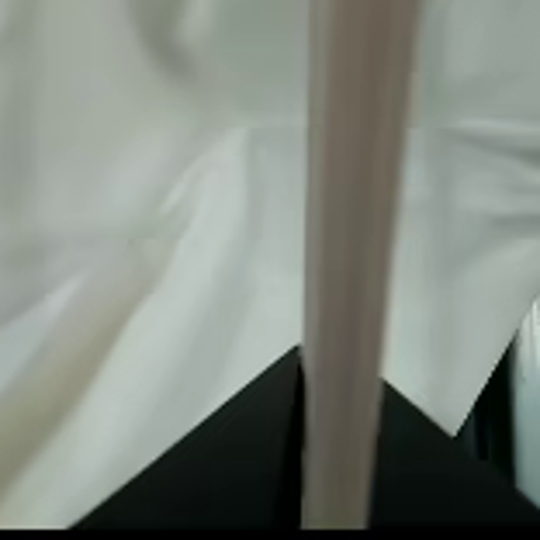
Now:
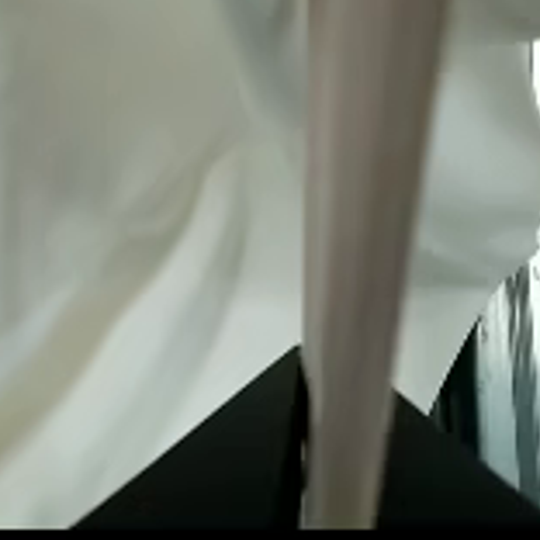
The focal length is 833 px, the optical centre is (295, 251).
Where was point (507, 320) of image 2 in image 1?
out of view
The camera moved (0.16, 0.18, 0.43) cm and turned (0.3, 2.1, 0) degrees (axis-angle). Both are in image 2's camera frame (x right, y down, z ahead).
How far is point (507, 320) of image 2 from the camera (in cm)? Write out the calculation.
Match in image 1: out of view, so can't triangulate
Depth ≈ 31.2 cm
